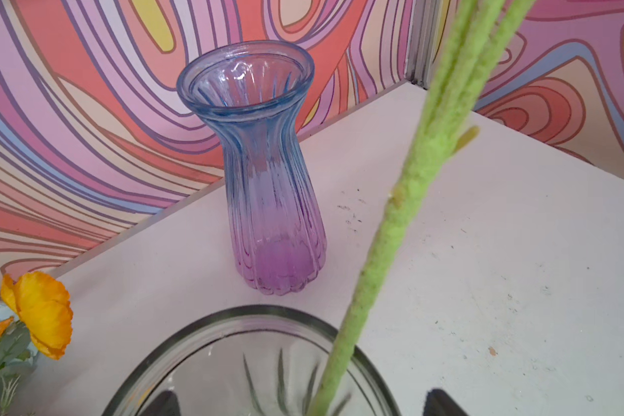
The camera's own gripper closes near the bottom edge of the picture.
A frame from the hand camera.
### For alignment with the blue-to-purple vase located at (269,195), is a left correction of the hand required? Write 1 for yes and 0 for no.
1

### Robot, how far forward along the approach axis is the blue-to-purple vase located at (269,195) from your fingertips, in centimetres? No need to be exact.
21 centimetres

